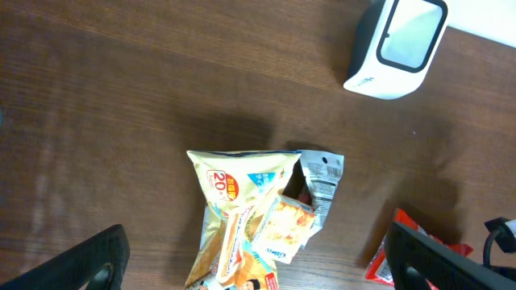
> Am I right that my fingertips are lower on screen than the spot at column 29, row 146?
Yes.
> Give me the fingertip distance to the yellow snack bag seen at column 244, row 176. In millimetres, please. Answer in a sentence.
Right now, the yellow snack bag seen at column 244, row 176 is 191 mm from the gripper tips.
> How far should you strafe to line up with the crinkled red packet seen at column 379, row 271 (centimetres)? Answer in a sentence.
Taken left-right from the claw, the crinkled red packet seen at column 379, row 271 is located 17.7 cm right.
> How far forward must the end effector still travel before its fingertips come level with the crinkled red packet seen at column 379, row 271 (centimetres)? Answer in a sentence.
Ignoring sideways offset, the crinkled red packet seen at column 379, row 271 is ahead of the fingertips along the tool axis by 19.1 cm.
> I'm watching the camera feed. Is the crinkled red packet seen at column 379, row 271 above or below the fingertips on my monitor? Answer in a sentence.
The crinkled red packet seen at column 379, row 271 appears below the fingertips in the picture.
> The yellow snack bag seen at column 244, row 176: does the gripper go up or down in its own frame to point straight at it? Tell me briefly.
The gripper should go down.
